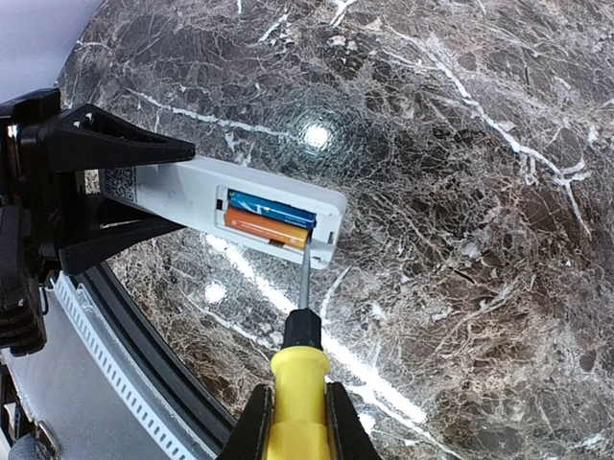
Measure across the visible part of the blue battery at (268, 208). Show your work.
True size ≈ 4.3 cm
Edges: (230, 198), (316, 222)
Size in pixels = √((316 - 230)² + (222 - 198)²) = 89 px
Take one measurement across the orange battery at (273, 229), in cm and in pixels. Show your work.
True size ≈ 4.2 cm
Edges: (226, 216), (306, 239)
Size in pixels = √((306 - 226)² + (239 - 216)²) = 83 px
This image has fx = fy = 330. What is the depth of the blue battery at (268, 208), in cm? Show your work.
Depth = focal length × true size / size in pixels = 330 × 4.3 / 89 = 15.9 cm
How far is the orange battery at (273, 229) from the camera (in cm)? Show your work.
Depth = focal length × true size / size in pixels = 330 × 4.2 / 83 = 16.7 cm
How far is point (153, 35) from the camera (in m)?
0.34
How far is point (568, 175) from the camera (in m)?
0.18
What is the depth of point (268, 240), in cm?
16.1
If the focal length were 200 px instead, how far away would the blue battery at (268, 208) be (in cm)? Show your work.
Depth = focal length × true size / size in pixels = 200 × 4.3 / 89 = 9.7 cm
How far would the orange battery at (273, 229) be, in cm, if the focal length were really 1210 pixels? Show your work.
Depth = focal length × true size / size in pixels = 1210 × 4.2 / 83 = 61.2 cm
